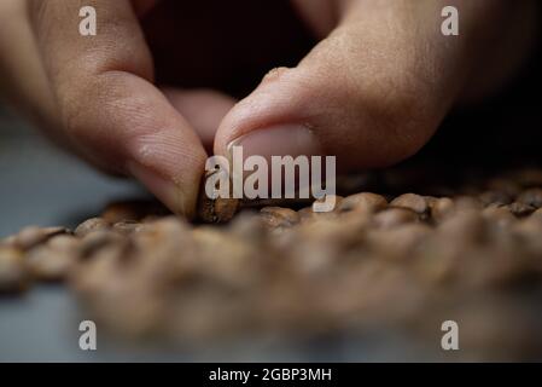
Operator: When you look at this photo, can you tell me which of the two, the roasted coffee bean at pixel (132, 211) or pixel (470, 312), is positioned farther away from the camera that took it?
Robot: The roasted coffee bean at pixel (132, 211)
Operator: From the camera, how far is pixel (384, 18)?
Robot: Around 0.182 metres
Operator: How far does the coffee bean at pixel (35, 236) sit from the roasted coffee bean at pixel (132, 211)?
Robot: Around 0.032 metres
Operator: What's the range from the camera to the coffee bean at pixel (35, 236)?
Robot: Around 0.166 metres
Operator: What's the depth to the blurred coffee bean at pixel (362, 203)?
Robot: Around 0.173 metres
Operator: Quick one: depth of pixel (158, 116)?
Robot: Around 0.183 metres
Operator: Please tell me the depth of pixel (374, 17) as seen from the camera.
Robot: Around 0.183 metres
